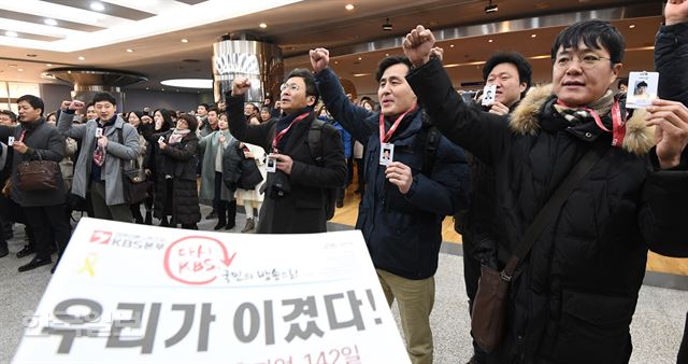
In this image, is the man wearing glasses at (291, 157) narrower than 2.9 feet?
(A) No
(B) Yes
(B) Yes
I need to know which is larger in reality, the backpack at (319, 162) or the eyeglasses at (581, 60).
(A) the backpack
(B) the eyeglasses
(A) the backpack
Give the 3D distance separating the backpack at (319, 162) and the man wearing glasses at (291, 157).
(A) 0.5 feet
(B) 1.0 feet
(A) 0.5 feet
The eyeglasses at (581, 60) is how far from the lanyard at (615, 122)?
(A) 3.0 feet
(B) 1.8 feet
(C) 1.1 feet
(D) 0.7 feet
(D) 0.7 feet
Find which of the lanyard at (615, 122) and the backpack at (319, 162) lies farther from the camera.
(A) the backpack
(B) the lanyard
(A) the backpack
